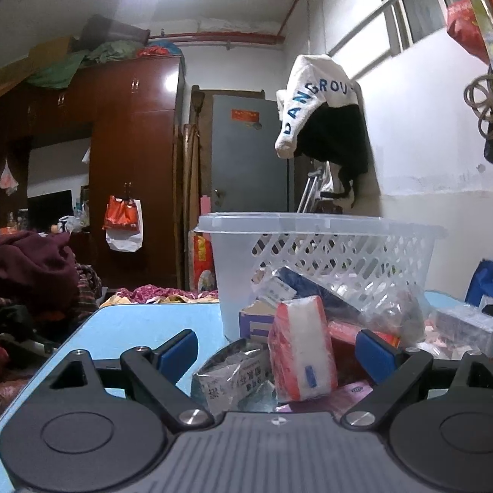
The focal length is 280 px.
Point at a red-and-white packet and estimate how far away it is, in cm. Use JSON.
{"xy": [303, 349], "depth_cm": 14.2}
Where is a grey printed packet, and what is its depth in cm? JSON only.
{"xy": [234, 375], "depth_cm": 17.3}
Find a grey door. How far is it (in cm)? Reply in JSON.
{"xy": [250, 152], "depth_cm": 259.9}
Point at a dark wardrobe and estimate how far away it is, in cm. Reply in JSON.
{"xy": [124, 159], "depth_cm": 202.9}
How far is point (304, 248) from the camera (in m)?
0.26
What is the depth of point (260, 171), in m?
2.67
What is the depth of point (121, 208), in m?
2.06
